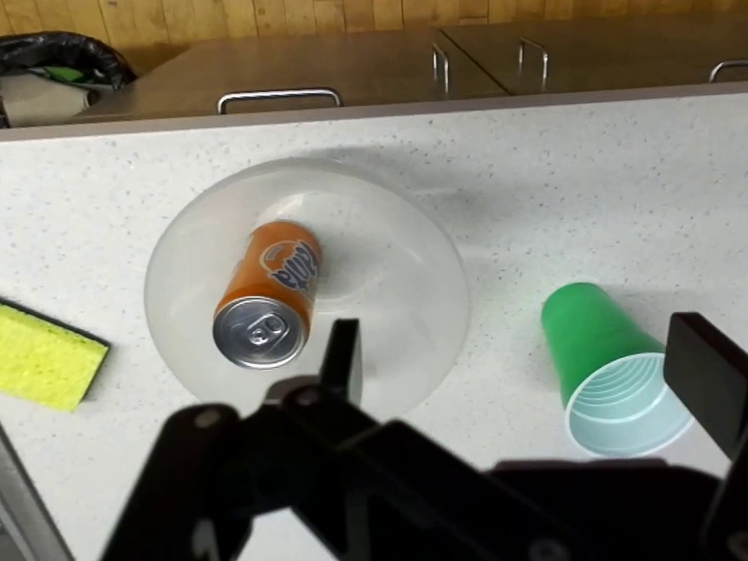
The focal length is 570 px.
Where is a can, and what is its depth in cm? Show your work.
Location: (277, 288)
Endpoints: (226, 288), (313, 302)
Apparent size = √((313 − 226)² + (302 − 288)²) = 88 px
Real size ≈ 5.2 cm
Depth = focal length × real size / apparent size = 570 × 5.2 / 88 = 33.7 cm
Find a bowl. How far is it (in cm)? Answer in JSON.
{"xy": [402, 312], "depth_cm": 45.7}
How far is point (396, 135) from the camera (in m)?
0.391
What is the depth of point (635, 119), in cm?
39.8
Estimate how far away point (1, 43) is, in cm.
69.3
